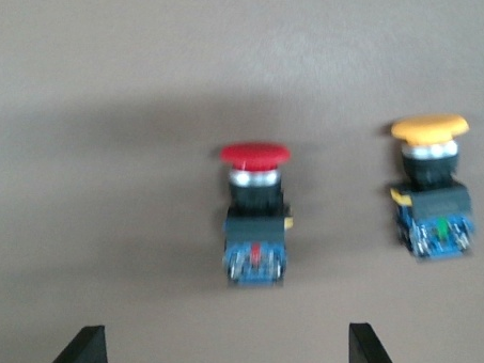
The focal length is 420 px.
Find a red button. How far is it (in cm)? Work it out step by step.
Location: (255, 157)
Endpoints: (220, 156), (290, 156)
Span in the image = 290 - 220 = 70 px
Real span ≈ 3.7 cm
Distance from the camera = focal length · real span / span in the image = 420 · 3.7 / 70 = 22.2 cm
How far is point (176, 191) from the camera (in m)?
0.251
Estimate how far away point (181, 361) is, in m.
0.275
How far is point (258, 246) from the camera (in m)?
0.230
